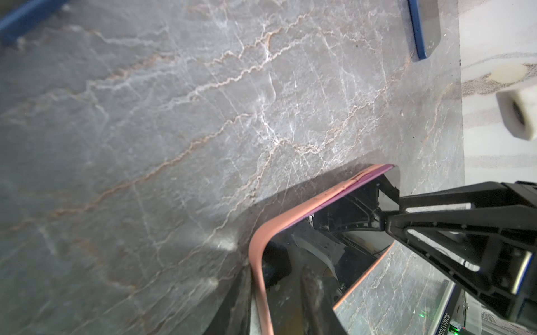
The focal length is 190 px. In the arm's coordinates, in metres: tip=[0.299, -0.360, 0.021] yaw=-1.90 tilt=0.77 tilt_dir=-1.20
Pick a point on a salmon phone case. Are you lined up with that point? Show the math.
Salmon phone case: at (306, 233)
Spot straight below the gripper: (272, 272)
Offset right in the image ≈ 0.025 m
Offset up in the image ≈ 0.014 m
Image right, in the arm's axes = (cos(yaw), sin(yaw)) = (cos(-1.90), sin(-1.90)) = (-0.323, -0.946)
Image up, in the arm's axes = (-sin(yaw), cos(yaw)) = (0.946, -0.323)
Move = offset right * image right + offset up * image up = 0.025 * (-0.323, -0.946) + 0.014 * (0.946, -0.323) = (0.005, -0.028) m
Target = tip + move = (0.299, -0.360) + (0.005, -0.028) = (0.304, -0.388) m
Length of the move = sqrt(0.005^2 + (-0.028)^2) = 0.028 m
Lined up (within 0.02 m)? 0.028 >= 0.02, so no
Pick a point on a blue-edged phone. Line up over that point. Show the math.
Blue-edged phone: at (424, 14)
Spot straight below the gripper: (272, 272)
Offset right in the image ≈ 0.213 m
Offset up in the image ≈ 0.213 m
Image right, in the arm's axes = (cos(yaw), sin(yaw)) = (cos(-1.90), sin(-1.90)) = (-0.323, -0.946)
Image up, in the arm's axes = (-sin(yaw), cos(yaw)) = (0.946, -0.323)
Move = offset right * image right + offset up * image up = 0.213 * (-0.323, -0.946) + 0.213 * (0.946, -0.323) = (0.133, -0.270) m
Target = tip + move = (0.299, -0.360) + (0.133, -0.270) = (0.432, -0.630) m
Length of the move = sqrt(0.133^2 + (-0.270)^2) = 0.301 m
Lined up before moving (within 0.02 m)? 0.301 >= 0.02, so no
